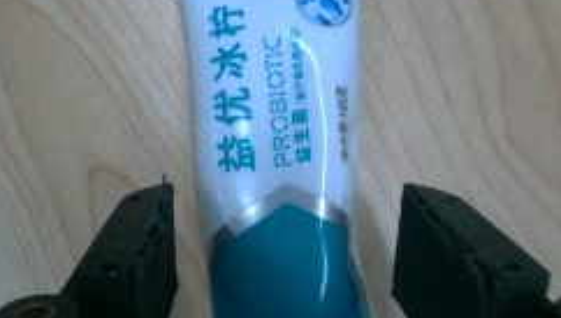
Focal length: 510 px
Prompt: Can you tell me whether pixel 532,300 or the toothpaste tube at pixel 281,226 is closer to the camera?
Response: Looks like pixel 532,300.

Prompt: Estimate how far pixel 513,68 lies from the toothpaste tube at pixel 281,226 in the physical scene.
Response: Somewhere around 7.6 centimeters.

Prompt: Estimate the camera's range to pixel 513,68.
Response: Looks like 13.4 centimeters.

